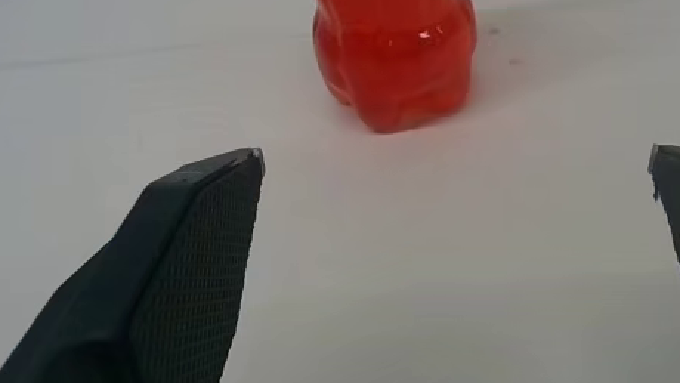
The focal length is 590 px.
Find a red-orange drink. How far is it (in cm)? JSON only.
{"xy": [393, 21], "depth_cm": 20.2}
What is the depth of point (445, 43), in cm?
21.2
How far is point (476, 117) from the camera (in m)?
0.234
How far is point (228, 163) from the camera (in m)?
0.089
